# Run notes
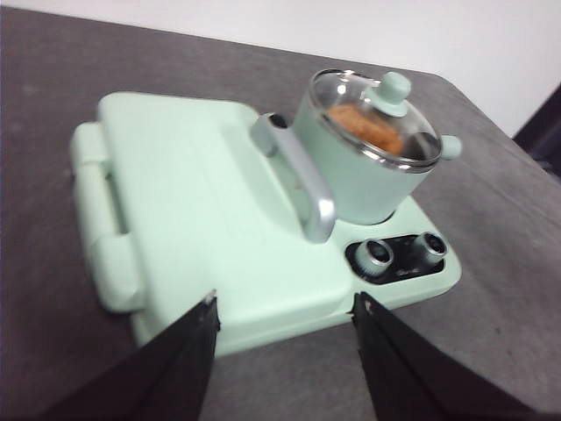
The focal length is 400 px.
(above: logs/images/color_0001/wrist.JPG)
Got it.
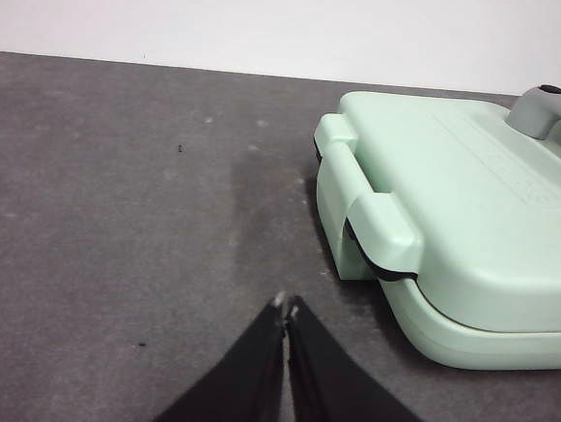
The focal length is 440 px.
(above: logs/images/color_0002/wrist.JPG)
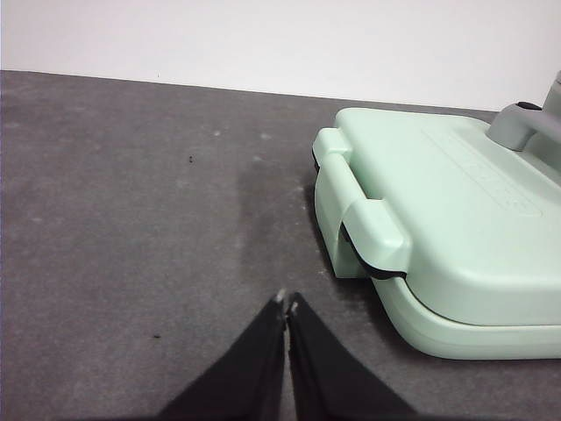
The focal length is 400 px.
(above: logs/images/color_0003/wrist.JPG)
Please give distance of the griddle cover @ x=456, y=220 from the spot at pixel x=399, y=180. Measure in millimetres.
About 51mm.
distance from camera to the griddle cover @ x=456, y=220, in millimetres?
About 237mm.
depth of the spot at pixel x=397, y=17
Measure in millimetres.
About 664mm.
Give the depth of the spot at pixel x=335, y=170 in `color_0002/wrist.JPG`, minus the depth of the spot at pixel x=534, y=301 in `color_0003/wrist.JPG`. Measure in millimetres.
100mm.
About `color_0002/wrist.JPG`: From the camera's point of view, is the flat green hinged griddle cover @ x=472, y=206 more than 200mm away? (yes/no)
Yes.
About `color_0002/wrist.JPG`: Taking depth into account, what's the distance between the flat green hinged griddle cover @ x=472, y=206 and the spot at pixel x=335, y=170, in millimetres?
About 96mm.
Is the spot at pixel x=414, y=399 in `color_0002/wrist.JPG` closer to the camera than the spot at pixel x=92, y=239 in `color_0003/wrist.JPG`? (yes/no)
Yes.
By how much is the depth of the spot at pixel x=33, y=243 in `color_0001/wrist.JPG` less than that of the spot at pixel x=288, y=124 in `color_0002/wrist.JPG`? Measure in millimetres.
199mm.
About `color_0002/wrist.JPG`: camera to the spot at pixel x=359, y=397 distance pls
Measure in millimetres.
About 73mm.
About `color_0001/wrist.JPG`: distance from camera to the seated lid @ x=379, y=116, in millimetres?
About 424mm.
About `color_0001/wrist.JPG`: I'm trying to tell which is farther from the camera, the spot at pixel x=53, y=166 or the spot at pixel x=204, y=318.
The spot at pixel x=53, y=166.
